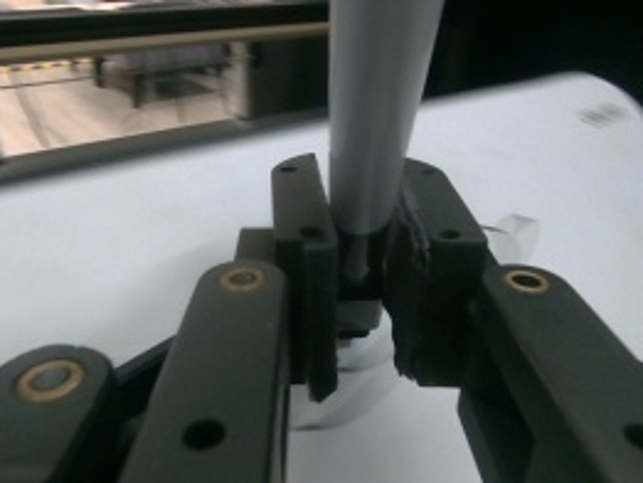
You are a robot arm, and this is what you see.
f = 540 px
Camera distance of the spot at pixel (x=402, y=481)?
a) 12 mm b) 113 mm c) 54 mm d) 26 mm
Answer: b
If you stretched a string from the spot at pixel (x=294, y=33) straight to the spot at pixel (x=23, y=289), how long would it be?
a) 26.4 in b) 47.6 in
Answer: b
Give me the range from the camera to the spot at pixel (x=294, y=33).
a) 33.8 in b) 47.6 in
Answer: b
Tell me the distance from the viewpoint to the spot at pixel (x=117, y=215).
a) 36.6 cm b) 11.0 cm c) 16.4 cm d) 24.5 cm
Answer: b
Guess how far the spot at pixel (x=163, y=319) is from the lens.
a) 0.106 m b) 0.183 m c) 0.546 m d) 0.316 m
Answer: a
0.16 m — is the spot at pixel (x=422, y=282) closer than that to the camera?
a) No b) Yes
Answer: b
